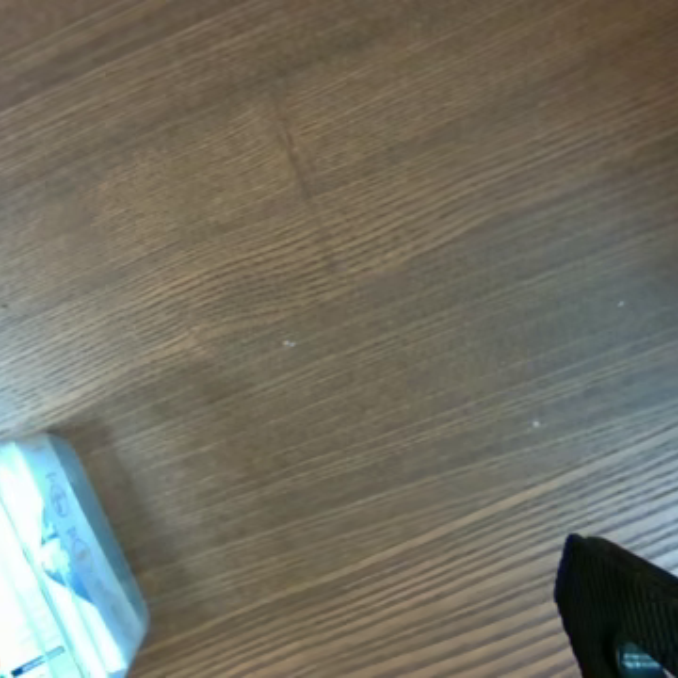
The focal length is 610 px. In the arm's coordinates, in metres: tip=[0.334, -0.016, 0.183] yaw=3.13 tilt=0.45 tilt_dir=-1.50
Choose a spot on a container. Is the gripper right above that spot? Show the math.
Container: at (57, 622)
Where the gripper would land: (299, 419)
Error right in the image ≈ -0.098 m
Error up in the image ≈ -0.079 m
Image right, in the arm's axes = (cos(yaw), sin(yaw)) = (cos(3.13), sin(3.13)) = (-1.000, 0.012)
Image up, in the arm's axes = (-sin(yaw), cos(yaw)) = (-0.012, -1.000)
Move = error right × image right + error up × image up = -0.098 × (-1.000, 0.012) + (-0.079) × (-0.012, -1.000) = (0.099, 0.078) m
New position = tip + move = (0.334, -0.016) + (0.099, 0.078) = (0.433, 0.062) m
Length of the move = √(0.099² + 0.078²) = 0.126 m
Lined up (within 0.02 m)? 0.126 ≥ 0.02, so no
